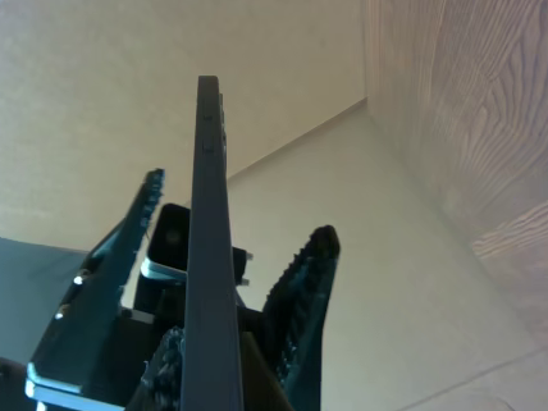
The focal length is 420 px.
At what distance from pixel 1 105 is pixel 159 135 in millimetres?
266

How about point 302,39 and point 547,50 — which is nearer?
point 547,50

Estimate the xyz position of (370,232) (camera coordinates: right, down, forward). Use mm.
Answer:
(222, 63, 1010)

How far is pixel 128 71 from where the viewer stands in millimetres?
536

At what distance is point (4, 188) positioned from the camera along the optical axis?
0.61m

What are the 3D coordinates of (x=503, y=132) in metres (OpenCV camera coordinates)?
(0.259, -0.083, 0.505)

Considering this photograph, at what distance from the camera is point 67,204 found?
74.3 centimetres

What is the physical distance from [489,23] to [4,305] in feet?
7.65

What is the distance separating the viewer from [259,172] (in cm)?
110.3

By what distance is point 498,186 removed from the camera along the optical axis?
60.9 centimetres

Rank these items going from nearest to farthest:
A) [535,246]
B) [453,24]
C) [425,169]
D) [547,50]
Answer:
[547,50] → [453,24] → [535,246] → [425,169]

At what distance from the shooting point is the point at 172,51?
549 mm

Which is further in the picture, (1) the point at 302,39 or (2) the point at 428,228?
(2) the point at 428,228

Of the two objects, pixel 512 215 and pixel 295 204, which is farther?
pixel 295 204

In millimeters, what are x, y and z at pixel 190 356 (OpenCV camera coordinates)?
(-14, 26, 70)

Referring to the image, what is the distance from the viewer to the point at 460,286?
0.95m

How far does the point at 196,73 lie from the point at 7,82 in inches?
10.20

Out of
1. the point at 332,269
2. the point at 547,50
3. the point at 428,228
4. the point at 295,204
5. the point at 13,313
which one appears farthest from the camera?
the point at 13,313

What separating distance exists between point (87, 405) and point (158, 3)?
17.83 inches

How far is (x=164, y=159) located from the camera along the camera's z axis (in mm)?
779

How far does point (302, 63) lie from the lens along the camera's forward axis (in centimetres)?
73.3

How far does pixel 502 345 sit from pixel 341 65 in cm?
65.6

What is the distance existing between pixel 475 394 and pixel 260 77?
2.537 feet
